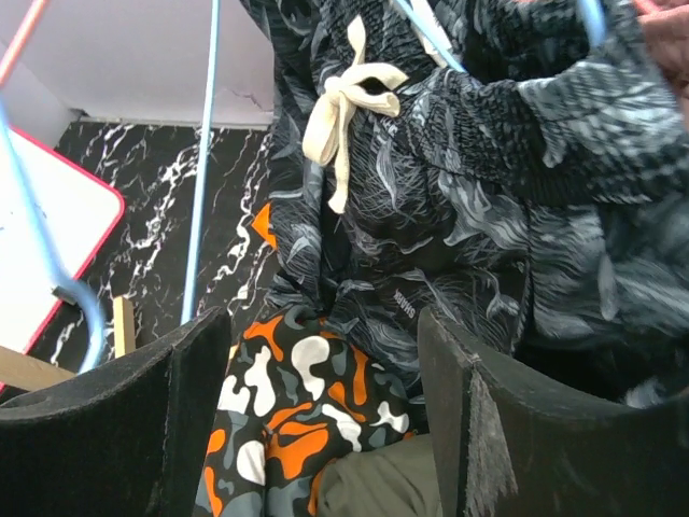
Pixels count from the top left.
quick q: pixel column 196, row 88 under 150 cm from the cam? Yep.
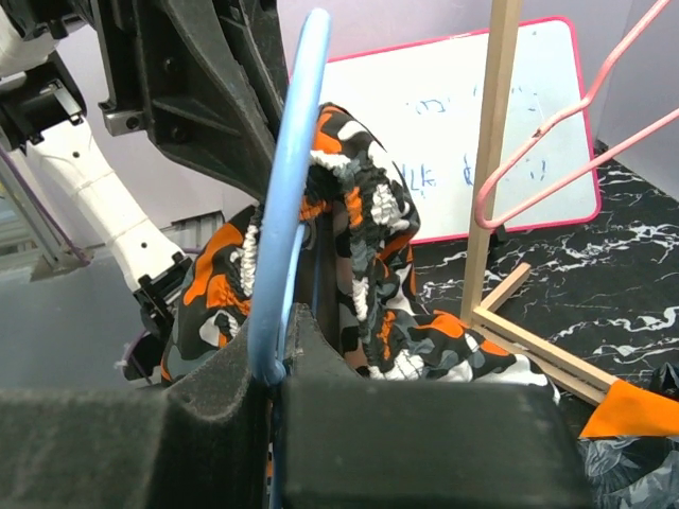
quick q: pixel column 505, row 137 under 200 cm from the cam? Yep.
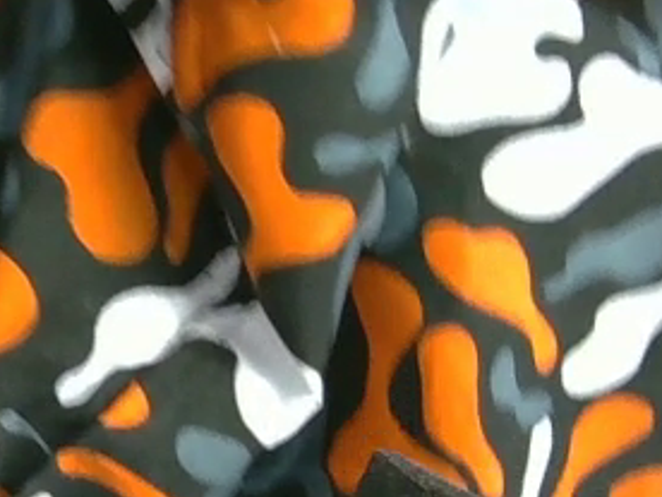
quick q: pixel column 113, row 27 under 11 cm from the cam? Nope.
